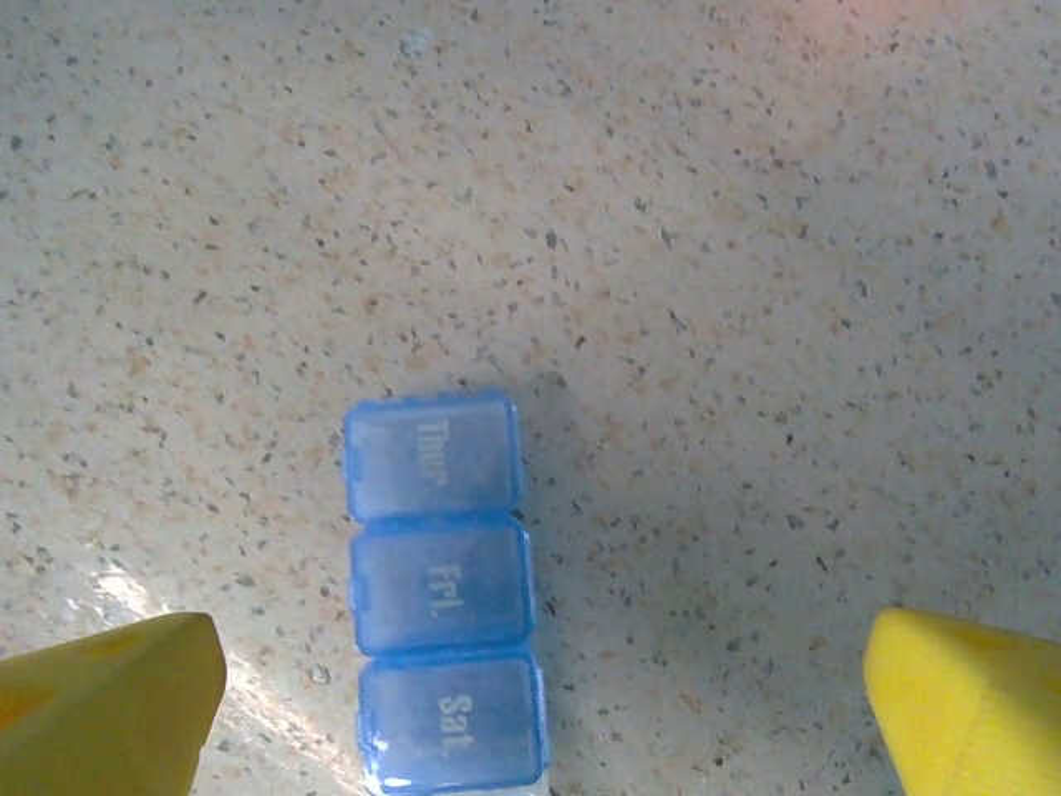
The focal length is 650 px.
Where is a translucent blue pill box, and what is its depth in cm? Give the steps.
Pixel: (455, 725)
Opposite edges: (358, 729), (545, 720)
Apparent size = √((545 − 358)² + (729 − 720)²) = 187 px
Actual size ≈ 4.1 cm
Depth = focal length × actual size / apparent size = 650 × 4.1 / 187 = 14.3 cm
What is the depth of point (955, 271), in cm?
17.4
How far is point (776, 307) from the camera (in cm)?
17.3
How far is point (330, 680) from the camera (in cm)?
15.9
